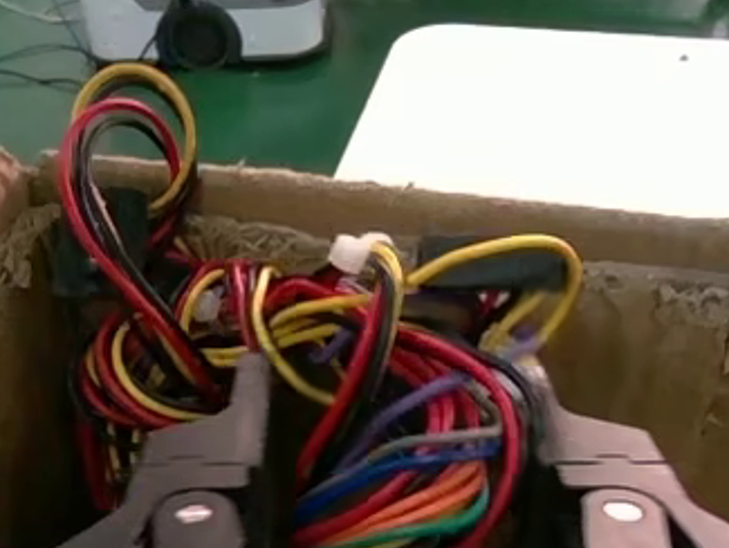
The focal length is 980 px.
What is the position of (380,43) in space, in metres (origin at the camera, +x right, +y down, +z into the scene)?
(0.036, -0.579, 2.568)

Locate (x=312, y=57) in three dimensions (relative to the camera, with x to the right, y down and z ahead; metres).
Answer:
(-0.133, -0.537, 2.523)

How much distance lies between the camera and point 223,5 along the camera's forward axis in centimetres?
238.0

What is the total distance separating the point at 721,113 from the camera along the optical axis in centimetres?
76.3

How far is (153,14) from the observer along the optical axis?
2406 millimetres

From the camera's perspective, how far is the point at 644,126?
2.467 ft

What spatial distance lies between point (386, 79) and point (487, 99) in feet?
0.303

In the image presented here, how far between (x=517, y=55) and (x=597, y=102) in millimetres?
100

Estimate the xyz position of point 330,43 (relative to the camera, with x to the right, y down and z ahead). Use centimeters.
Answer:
(-9.0, -58.3, 258.0)

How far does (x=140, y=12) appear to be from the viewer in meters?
2.406

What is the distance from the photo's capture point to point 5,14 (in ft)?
9.335

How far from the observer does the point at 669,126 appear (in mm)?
751

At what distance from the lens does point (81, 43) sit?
8.731ft

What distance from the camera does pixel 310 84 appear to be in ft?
7.930

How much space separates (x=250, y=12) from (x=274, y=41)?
9.3 cm
